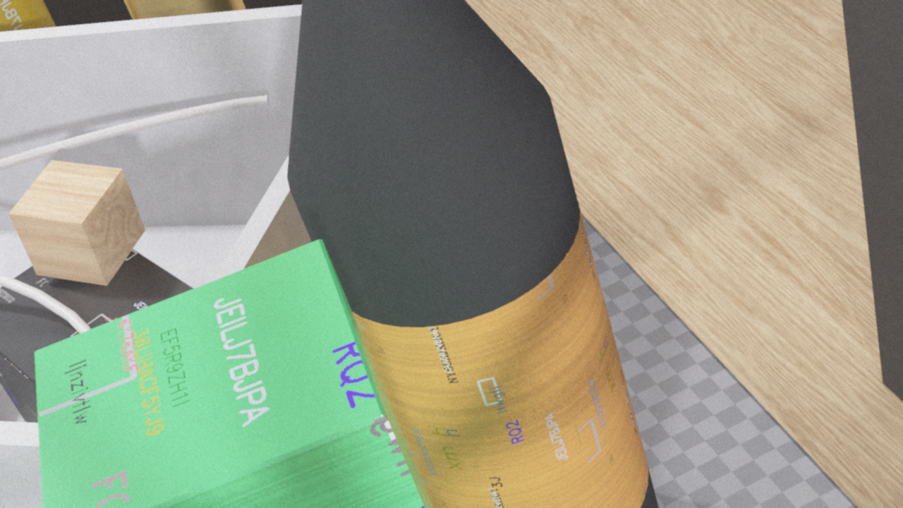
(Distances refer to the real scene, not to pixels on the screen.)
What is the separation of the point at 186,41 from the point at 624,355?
247 mm

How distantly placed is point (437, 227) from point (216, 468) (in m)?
0.103

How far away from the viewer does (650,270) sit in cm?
153.9

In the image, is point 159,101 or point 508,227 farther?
point 159,101

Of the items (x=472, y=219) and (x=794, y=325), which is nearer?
(x=472, y=219)

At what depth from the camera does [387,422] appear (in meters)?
0.277

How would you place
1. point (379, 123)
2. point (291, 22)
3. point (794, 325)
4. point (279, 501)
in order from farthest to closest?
point (794, 325)
point (291, 22)
point (379, 123)
point (279, 501)

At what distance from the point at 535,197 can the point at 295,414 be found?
0.364ft

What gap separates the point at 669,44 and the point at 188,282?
51.53 inches

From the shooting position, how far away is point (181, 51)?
0.645 m

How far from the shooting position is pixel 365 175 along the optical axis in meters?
0.355

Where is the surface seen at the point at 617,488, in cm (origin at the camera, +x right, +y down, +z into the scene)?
(5.2, 7.3, 43.7)

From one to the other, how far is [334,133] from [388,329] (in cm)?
6.0

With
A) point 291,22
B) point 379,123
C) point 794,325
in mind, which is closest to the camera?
point 379,123

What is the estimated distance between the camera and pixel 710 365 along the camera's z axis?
55.1cm

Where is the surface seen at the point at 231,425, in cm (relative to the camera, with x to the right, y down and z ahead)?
(-4.5, 3.5, 28.6)

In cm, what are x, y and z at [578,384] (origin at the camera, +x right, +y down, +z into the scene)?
(3.7, 3.8, 40.6)

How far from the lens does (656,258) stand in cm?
155.1

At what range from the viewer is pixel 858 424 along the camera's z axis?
1.294 meters

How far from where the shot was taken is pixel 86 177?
0.565 m

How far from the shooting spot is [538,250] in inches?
14.78

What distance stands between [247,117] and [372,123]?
321 millimetres

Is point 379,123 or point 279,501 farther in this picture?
point 379,123
